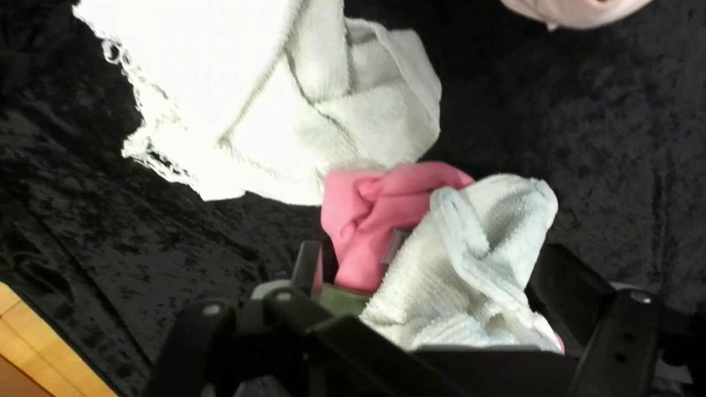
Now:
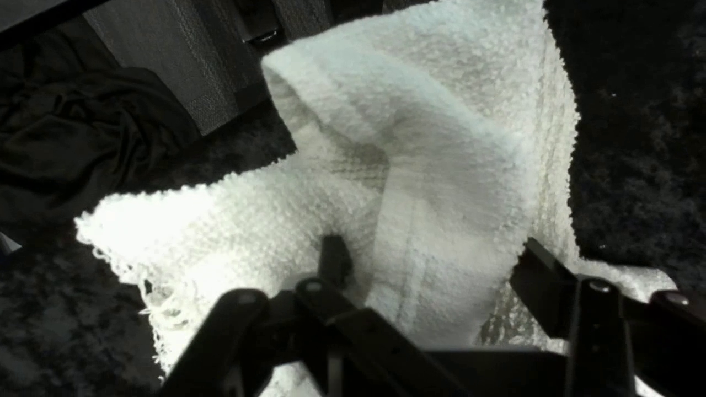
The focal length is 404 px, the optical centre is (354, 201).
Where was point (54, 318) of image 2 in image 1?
[83, 97]
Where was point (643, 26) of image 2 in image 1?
out of view
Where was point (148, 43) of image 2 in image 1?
out of view
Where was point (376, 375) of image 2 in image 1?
on the gripper
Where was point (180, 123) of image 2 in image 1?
hidden
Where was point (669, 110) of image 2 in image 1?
out of view
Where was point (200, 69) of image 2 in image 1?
out of view
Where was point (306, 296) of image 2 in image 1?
on the gripper
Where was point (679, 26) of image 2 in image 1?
out of view
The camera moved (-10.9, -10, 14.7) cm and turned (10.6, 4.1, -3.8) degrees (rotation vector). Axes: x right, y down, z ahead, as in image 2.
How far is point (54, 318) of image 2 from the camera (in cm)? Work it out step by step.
Match in image 1: (83, 97)
Lens distortion: small
Corrected for the turn = (83, 97) rotated by (-10.6, -4.1, 3.8) degrees = (55, 152)
Shift in y = 152 − 318 = -166 px
Pixels from centre = 152 − 201 = -49 px
Depth = (focal length × move down − pixels from centre × move ahead) ÷ shift = (404 × (-10) − (-49) × 14.7) ÷ (-166) = (-4040 − (-720.3)) ÷ (-166) = -3319.7 ÷ (-166) = 20.0 cm
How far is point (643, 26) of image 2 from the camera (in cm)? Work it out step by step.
Match in image 1: out of view, so can't triangulate
Depth by eye ≈ 17.9 cm
